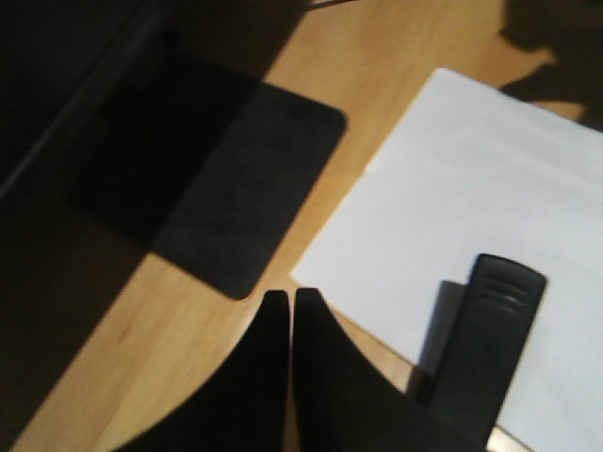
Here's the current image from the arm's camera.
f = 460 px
(1) Do you think the surface at (217, 232) or the surface at (141, 436) is closer to the camera?
Solution: When the surface at (217, 232) and the surface at (141, 436) are compared by distance to the camera, the closer is the surface at (141, 436).
(2) Do you think the surface at (322, 337) or the surface at (38, 110) is closer to the camera?
Solution: When the surface at (322, 337) and the surface at (38, 110) are compared by distance to the camera, the closer is the surface at (322, 337).
(3) Do you think the surface at (544, 355) or the surface at (513, 288) is closer to the camera?
Solution: When the surface at (544, 355) and the surface at (513, 288) are compared by distance to the camera, the closer is the surface at (513, 288).
(4) Tell me the distance from the viewpoint to the surface at (416, 379). Round it.
Solution: The surface at (416, 379) is at a depth of 28 cm.
